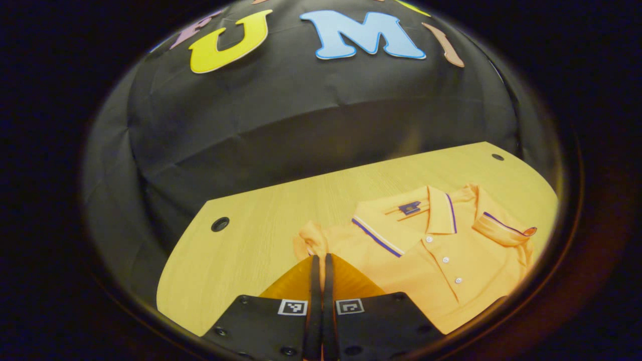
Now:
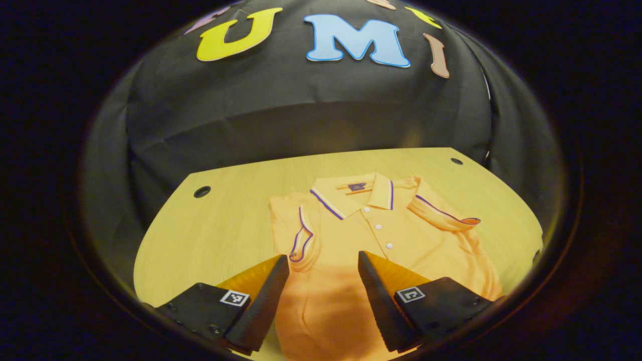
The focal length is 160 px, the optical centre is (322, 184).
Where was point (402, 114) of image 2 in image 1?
[433, 110]
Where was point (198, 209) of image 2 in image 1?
[218, 246]
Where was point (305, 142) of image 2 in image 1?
[333, 154]
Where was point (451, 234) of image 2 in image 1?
[513, 249]
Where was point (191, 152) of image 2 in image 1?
[205, 175]
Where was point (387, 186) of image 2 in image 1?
[445, 203]
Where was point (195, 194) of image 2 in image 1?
[213, 227]
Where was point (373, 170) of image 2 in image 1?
[422, 182]
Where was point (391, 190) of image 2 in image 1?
[451, 207]
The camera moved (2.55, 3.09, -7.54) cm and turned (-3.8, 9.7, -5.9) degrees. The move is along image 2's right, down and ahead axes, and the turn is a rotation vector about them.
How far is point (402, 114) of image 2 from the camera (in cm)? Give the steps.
Match in image 1: (433, 110)
Lens distortion: too large to triangulate
Depth by eye ≈ 49.5 cm
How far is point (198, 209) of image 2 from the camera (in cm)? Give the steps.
Match in image 1: (218, 246)
Lens distortion: too large to triangulate
Depth by eye ≈ 28.9 cm
